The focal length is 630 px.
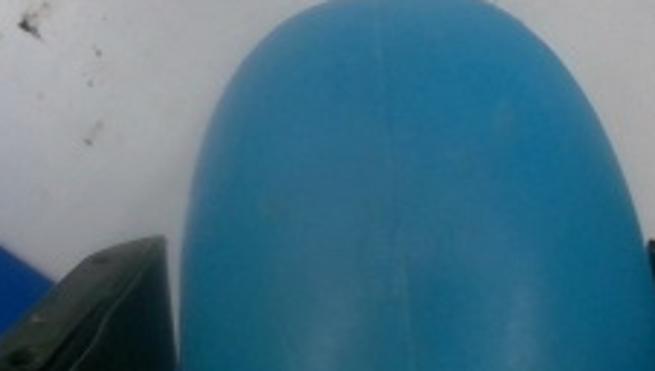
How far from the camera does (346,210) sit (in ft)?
0.234

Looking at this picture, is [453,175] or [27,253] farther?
[27,253]

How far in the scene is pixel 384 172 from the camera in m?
0.073

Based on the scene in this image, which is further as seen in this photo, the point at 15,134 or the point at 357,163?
the point at 15,134

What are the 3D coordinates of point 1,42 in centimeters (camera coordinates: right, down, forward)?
(-11.2, -4.9, 22.2)

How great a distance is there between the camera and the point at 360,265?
0.068m

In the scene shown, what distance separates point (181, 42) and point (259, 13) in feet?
0.093

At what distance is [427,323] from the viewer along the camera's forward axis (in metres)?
0.064

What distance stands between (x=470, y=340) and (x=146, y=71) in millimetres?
183

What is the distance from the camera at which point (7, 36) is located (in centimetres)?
22.1

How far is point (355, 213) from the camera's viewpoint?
71mm

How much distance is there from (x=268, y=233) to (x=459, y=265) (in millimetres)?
22

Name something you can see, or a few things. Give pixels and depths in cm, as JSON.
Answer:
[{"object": "blue bottle", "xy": [421, 242], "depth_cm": 6.8}]

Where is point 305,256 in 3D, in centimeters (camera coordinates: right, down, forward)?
(-0.2, 0.8, 7.0)

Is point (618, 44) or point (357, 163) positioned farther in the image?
point (618, 44)

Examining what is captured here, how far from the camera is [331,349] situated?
0.064 metres

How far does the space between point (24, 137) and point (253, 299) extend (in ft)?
0.626

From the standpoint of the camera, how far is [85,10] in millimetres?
217
